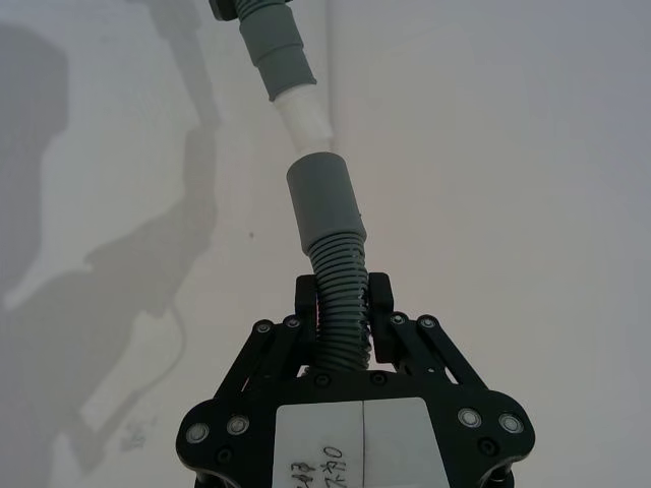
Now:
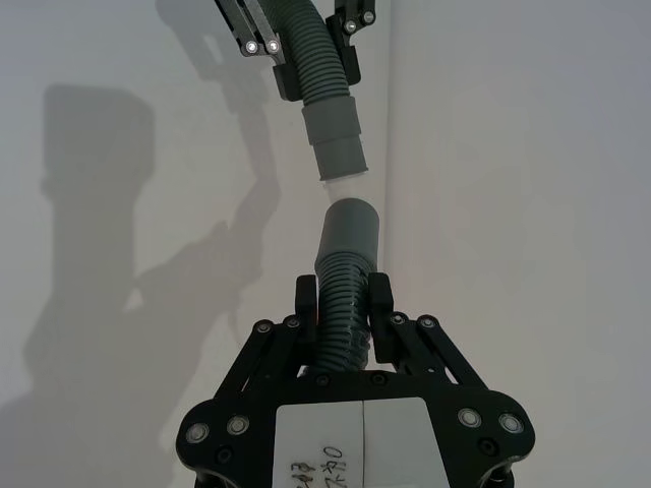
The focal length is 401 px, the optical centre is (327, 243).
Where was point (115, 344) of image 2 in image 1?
[72, 282]
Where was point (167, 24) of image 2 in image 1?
out of view
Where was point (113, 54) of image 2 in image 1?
out of view
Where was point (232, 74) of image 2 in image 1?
out of view
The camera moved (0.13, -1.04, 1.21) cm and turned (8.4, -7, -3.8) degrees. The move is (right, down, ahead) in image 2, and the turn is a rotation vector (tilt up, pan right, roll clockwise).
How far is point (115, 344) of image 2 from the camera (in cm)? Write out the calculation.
In image 1: (72, 282)
Lens distortion: small
With the camera's turn undone = (72, 282) rotated by (-8.4, 7, 3.8) degrees = (128, 323)
Parallax in y = 323 − 344 = -21 px
Pixels from centre = 323 − 243 = 80 px
Depth = (focal length × move down − pixels from centre × move ahead) / parallax = (401 × (-1.04) − 80 × 1.21) / (-21) = (-417.04 − 96.8) / (-21) = -513.84 / (-21) = 24.5 cm
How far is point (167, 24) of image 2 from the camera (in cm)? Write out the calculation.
In image 1: out of view, so can't triangulate
Depth by eye ≈ 26.2 cm
